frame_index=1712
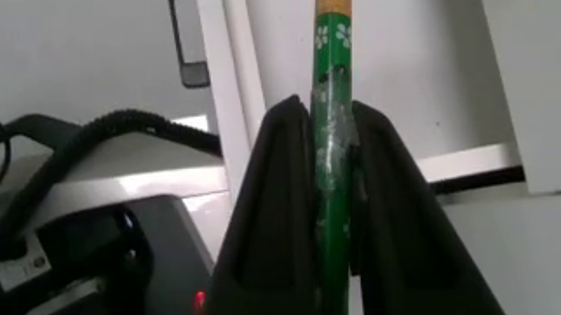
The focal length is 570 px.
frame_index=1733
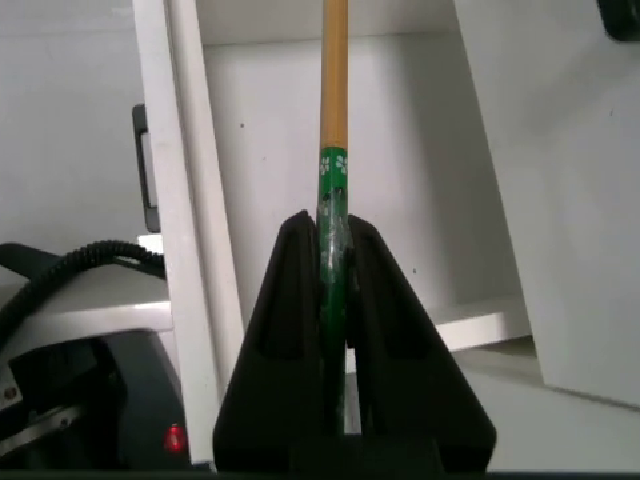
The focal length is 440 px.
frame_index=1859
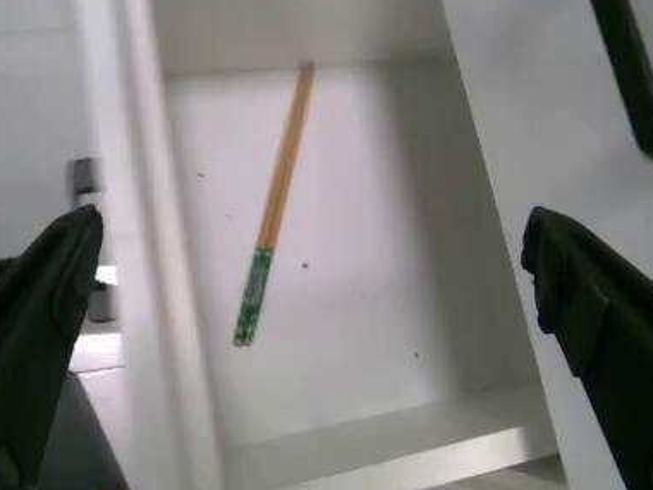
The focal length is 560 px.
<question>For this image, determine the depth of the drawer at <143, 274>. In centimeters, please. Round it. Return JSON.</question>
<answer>{"result_cm": 24}</answer>
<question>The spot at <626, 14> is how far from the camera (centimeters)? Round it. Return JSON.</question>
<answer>{"result_cm": 18}</answer>
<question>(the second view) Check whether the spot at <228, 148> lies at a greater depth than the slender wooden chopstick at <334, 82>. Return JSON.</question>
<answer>{"result": true}</answer>
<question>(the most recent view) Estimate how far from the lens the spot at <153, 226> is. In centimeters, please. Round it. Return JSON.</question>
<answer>{"result_cm": 26}</answer>
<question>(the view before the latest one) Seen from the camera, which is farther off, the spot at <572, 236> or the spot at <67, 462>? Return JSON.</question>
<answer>{"result": "spot at <67, 462>"}</answer>
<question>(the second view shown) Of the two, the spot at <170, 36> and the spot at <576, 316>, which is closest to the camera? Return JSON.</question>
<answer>{"result": "spot at <576, 316>"}</answer>
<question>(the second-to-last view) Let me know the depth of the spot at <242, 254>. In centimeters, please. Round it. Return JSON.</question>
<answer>{"result_cm": 39}</answer>
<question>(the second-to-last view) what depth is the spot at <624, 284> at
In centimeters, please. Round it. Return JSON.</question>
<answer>{"result_cm": 18}</answer>
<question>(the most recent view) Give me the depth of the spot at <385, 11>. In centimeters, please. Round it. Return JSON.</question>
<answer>{"result_cm": 40}</answer>
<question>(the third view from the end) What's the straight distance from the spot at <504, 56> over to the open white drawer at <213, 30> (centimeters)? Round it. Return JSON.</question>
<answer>{"result_cm": 19}</answer>
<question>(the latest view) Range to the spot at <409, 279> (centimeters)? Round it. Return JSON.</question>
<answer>{"result_cm": 44}</answer>
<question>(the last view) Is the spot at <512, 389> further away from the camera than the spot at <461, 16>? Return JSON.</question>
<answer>{"result": true}</answer>
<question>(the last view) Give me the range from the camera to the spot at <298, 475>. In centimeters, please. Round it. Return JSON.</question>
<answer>{"result_cm": 28}</answer>
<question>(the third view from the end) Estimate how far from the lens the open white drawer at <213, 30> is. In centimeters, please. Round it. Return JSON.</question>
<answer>{"result_cm": 37}</answer>
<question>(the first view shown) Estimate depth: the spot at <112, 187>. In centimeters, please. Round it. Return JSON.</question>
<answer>{"result_cm": 66}</answer>
